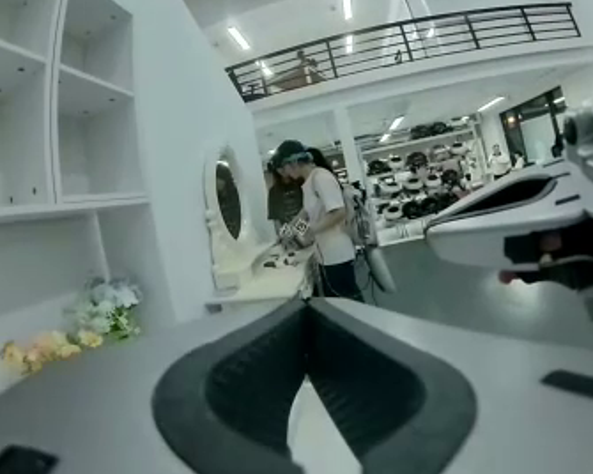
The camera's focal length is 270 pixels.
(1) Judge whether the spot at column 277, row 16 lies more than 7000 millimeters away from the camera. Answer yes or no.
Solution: no
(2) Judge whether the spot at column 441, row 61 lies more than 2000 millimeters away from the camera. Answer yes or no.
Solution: yes
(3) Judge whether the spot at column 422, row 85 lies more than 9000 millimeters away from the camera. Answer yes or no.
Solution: no
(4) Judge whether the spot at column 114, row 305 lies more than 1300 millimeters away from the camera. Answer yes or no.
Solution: no
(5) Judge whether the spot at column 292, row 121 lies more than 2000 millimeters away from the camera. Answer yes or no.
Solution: yes
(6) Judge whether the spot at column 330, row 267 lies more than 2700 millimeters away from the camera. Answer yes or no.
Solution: no
